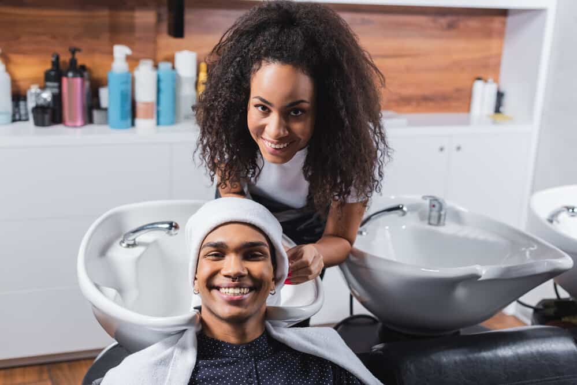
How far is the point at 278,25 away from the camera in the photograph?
1225 mm

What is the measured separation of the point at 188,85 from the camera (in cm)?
243

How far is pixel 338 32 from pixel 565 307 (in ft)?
3.04

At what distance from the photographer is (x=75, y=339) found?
2387 mm

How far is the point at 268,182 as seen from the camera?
4.86ft

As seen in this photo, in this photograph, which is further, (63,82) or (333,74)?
(63,82)

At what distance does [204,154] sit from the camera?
1447 millimetres

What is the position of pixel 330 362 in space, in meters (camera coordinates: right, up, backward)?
(0.08, -0.31, -1.20)

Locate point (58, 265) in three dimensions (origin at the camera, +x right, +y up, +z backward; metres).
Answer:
(-0.80, -0.26, -2.29)

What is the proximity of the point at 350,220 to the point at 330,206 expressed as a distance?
64 millimetres

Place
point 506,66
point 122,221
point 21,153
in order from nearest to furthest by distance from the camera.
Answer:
point 122,221, point 21,153, point 506,66

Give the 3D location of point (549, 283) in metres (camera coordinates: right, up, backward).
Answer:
(1.09, -0.38, -2.72)

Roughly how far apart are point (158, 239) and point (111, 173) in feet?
2.68

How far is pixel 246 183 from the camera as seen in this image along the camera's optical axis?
59.0 inches

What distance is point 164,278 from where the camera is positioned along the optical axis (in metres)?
1.51

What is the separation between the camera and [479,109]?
2.96m

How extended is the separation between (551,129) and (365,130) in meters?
1.73

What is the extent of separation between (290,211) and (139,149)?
37.1 inches

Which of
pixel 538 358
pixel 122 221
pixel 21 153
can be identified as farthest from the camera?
pixel 21 153

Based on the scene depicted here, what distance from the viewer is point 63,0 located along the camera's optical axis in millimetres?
2303

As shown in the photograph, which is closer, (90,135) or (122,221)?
(122,221)

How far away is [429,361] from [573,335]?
1.08 ft
